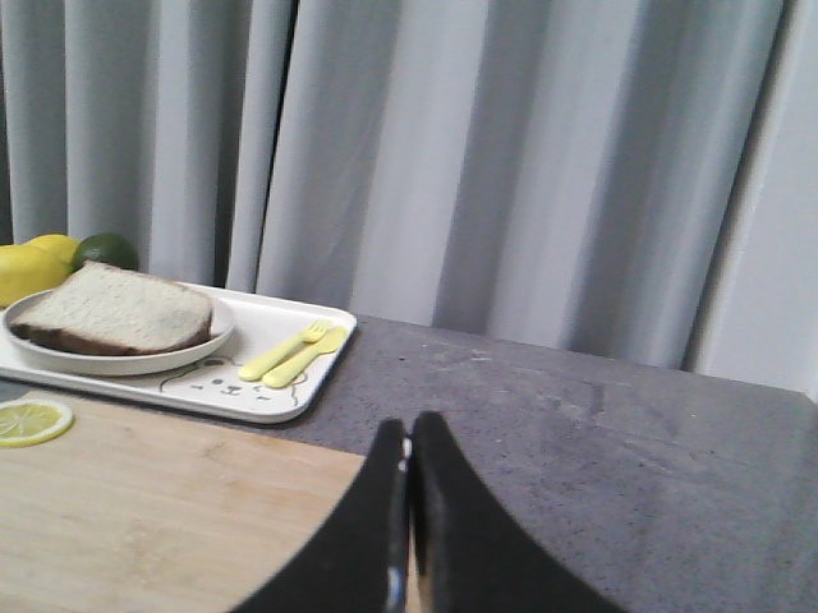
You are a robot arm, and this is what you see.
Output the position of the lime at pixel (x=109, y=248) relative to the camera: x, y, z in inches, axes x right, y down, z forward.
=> (-12.4, -1.8, 26.7)
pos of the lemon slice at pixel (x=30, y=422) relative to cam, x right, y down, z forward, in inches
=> (-9.7, 3.4, 16.5)
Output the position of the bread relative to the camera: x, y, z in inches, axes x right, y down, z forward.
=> (-10.1, 0.7, 21.3)
